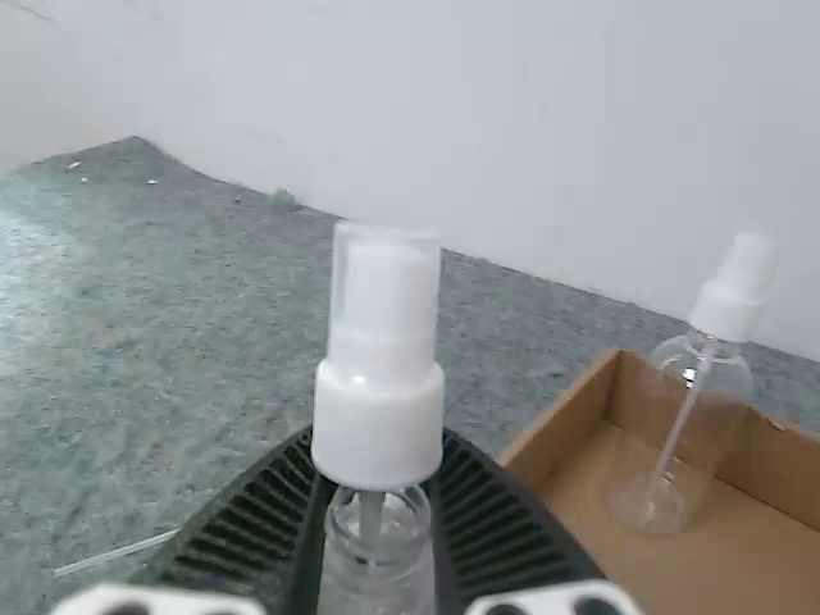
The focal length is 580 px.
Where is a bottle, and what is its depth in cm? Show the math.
Position in the image: (379, 377)
Edges: (314, 417), (442, 423)
Size in the image = sqrt((442 - 314)^2 + (423 - 417)^2) = 128 px
Physical size: about 2.4 cm
Depth = focal length * physical size / size in the image = 580 * 2.4 / 128 = 10.9 cm
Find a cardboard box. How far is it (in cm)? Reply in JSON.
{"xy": [770, 505], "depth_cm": 29.2}
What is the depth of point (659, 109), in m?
0.391
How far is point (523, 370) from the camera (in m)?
0.355
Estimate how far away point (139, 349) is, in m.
0.357
